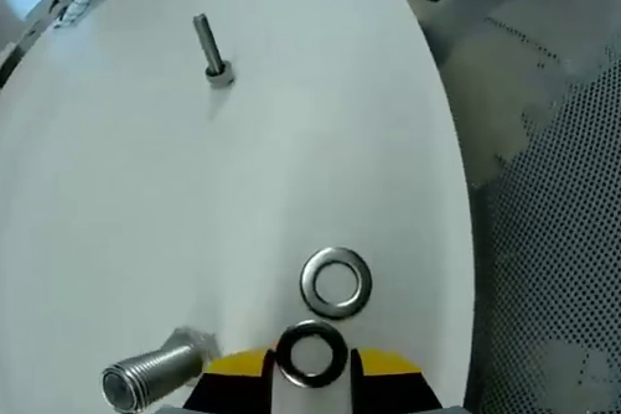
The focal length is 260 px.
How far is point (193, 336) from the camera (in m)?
0.121
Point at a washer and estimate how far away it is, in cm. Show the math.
Pixel: (336, 310)
Opposite edges: (335, 247), (335, 319)
Size in pixels = 319 − 247 = 72 px
True size ≈ 3.7 cm
Depth = focal length × true size ÷ size in pixels = 260 × 3.7 ÷ 72 = 13.4 cm
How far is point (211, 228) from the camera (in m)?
0.140
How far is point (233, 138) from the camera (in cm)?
15.3
